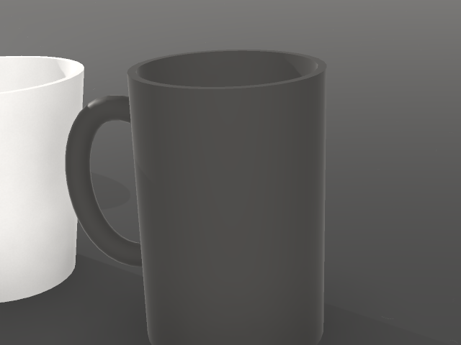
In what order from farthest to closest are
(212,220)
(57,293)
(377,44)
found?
(377,44) > (57,293) > (212,220)

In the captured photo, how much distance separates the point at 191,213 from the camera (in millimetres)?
240

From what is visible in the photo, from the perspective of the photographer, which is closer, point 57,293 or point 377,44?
point 57,293

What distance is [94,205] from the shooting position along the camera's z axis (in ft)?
0.977

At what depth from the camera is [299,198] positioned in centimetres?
24.6

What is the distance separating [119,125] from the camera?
57.7 cm

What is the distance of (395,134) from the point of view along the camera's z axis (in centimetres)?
53.1

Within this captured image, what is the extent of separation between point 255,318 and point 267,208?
0.132 feet

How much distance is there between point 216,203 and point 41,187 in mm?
97

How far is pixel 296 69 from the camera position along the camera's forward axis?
27.6 centimetres

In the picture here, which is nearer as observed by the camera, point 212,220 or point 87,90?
point 212,220

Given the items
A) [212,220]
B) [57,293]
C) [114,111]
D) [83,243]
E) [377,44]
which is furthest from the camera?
[377,44]

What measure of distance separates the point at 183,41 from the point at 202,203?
74.5 cm

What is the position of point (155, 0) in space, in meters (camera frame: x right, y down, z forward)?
(-0.149, -0.341, 1.448)

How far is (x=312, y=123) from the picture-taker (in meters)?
0.243

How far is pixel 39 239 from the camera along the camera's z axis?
0.310 m

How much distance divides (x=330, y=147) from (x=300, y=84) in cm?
27.7

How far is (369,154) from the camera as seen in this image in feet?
1.600

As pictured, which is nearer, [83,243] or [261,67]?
[261,67]

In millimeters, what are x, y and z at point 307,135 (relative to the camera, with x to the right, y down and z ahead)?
(25, -12, 241)

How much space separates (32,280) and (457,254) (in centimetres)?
19.4

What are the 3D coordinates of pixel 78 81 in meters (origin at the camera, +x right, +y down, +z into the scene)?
(-0.064, -0.038, 0.306)

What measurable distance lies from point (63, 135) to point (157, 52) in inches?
23.62
